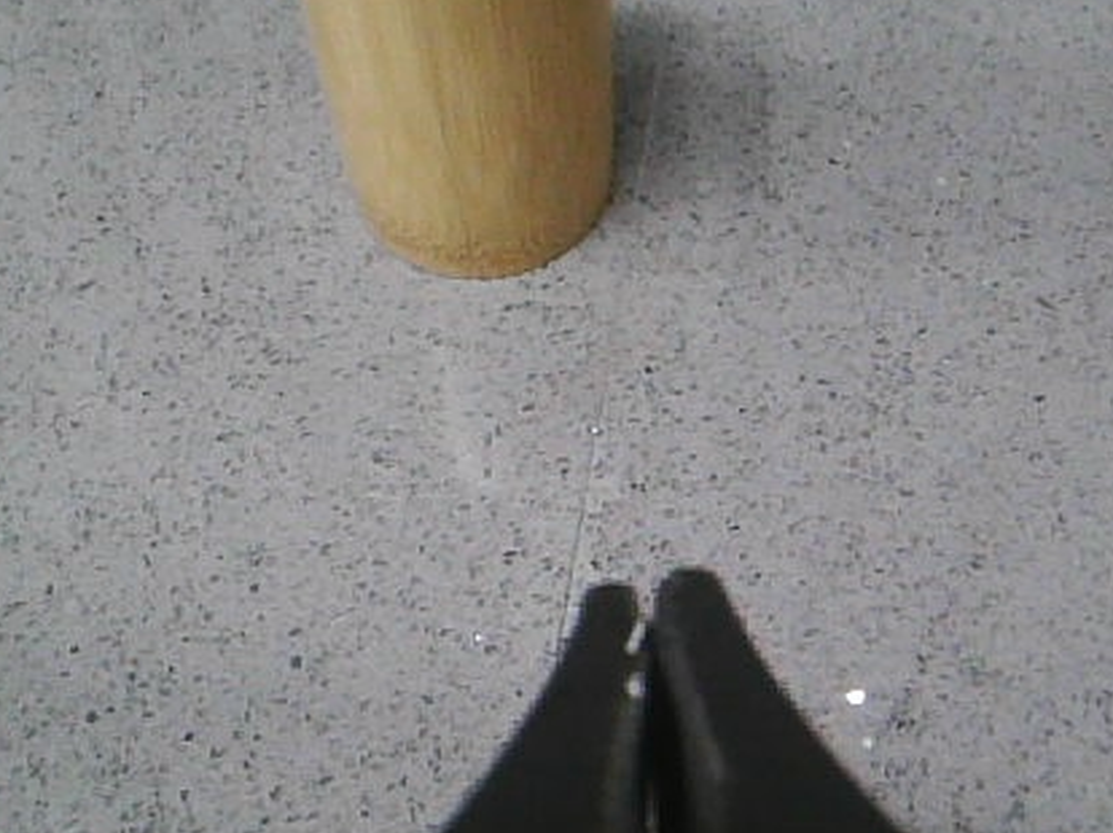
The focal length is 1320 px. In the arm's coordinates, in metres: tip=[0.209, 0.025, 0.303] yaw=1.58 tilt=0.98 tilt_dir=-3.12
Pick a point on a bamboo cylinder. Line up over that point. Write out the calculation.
Bamboo cylinder: pixel (452, 1)
Where the gripper would land: below the image
Error right in the image ≈ -0.048 m
Error up in the image ≈ 0.192 m
Image right, in the arm's axes = (cos(yaw), sin(yaw)) = (cos(1.58), sin(1.58)) = (-0.009, 1.000)
Image up, in the arm's axes = (-sin(yaw), cos(yaw)) = (-1.000, -0.009)
Move = error right × image right + error up × image up = -0.048 × (-0.009, 1.000) + 0.192 × (-1.000, -0.009) = (-0.192, -0.050) m
New position = tip + move = (0.209, 0.025) + (-0.192, -0.050) = (0.017, -0.025) m
Distance to move = √((-0.192)² + (-0.050)²) = 0.198 m
Lined up before the move (within 0.02 m)? 0.198 ≥ 0.02, so no
